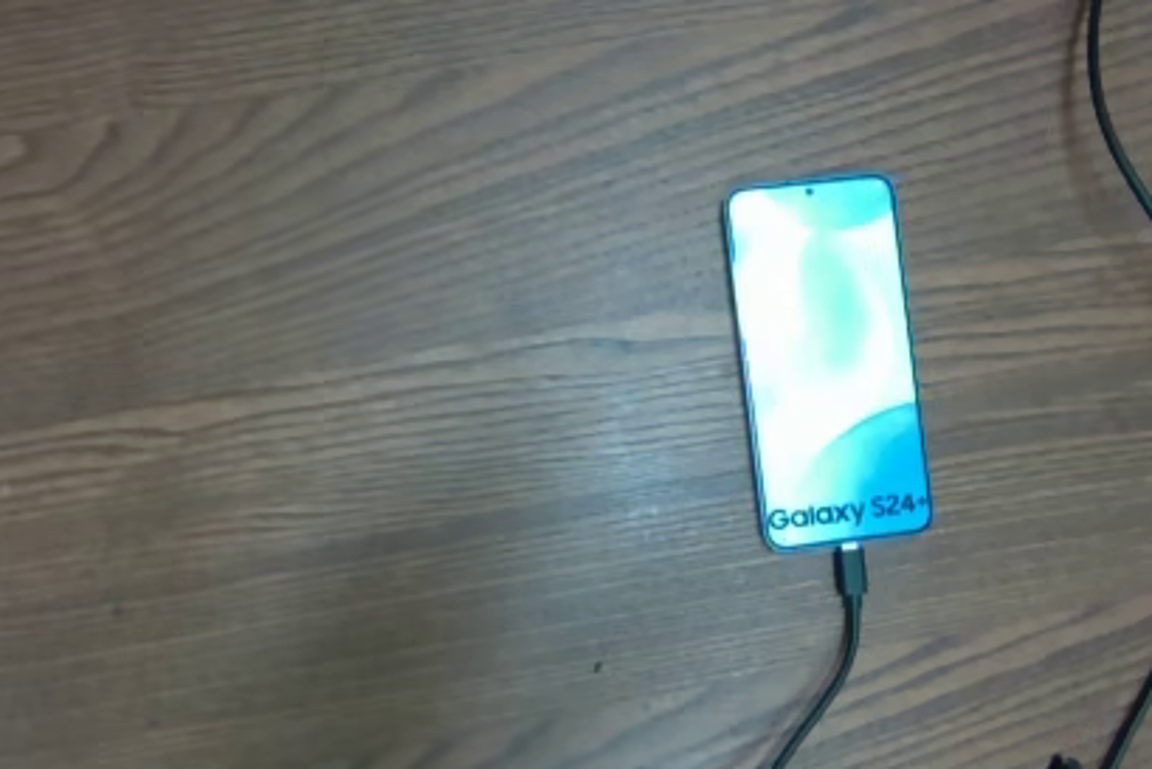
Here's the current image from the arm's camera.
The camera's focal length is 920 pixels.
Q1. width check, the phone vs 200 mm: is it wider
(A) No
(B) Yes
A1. (A) No

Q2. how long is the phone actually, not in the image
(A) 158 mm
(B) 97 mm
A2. (A) 158 mm

